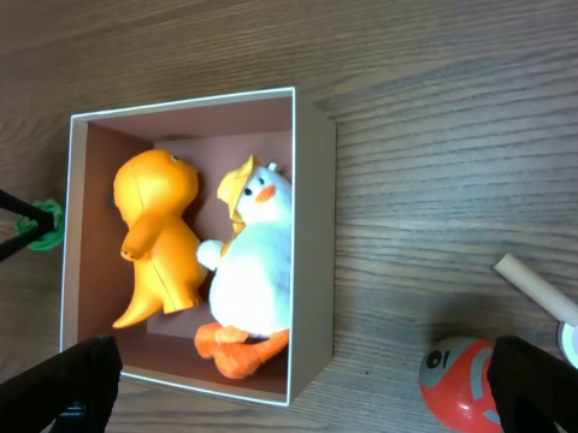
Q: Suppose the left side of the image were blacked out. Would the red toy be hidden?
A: no
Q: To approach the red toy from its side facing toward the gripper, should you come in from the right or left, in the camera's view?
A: left
